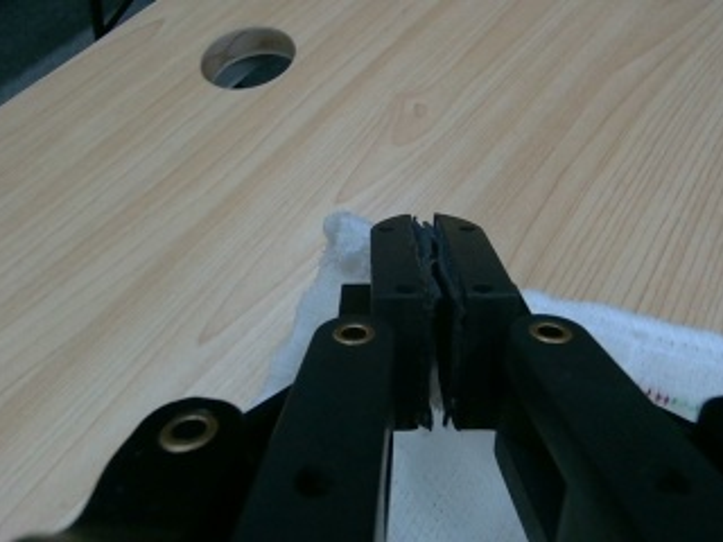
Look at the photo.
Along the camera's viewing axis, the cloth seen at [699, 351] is 15.7 centimetres out.
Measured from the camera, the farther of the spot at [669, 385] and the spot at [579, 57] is the spot at [579, 57].
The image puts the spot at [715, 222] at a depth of 18.0 centimetres.
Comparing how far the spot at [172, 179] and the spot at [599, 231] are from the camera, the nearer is the spot at [599, 231].
